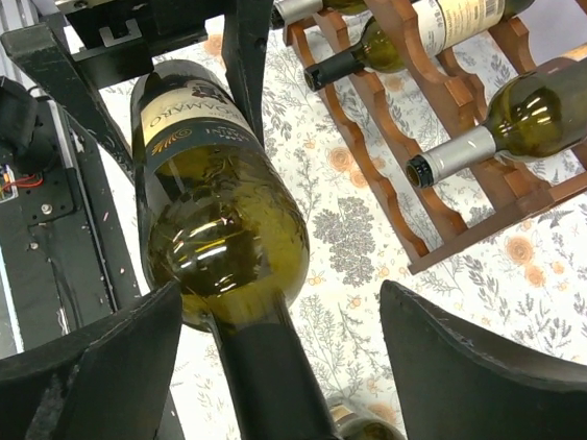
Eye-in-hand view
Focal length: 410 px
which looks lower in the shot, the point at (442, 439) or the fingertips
The point at (442, 439).
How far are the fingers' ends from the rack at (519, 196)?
Roughly 262 mm.
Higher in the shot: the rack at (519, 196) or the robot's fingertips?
The rack at (519, 196).
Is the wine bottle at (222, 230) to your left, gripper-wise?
Yes.
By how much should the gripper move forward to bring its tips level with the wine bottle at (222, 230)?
Roughly 21 mm.
